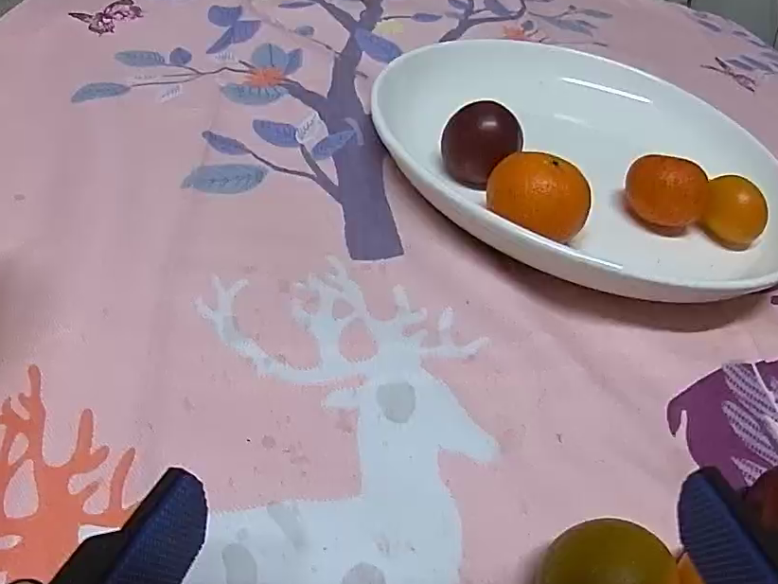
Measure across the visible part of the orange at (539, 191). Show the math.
Physical size ≈ 4.5 cm
Edge pixels: (492, 171), (588, 212)
Size in the image = √((588 − 492)² + (212 − 171)²) = 104 px
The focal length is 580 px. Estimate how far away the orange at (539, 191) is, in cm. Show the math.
Distance = focal length × physical size ÷ size in the image = 580 × 4.5 ÷ 104 = 25.1 cm
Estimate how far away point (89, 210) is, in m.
0.234
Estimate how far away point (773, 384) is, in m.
0.231
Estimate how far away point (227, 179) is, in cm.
26.7
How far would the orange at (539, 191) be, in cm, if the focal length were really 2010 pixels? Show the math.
Distance = focal length × physical size ÷ size in the image = 2010 × 4.5 ÷ 104 = 87.0 cm
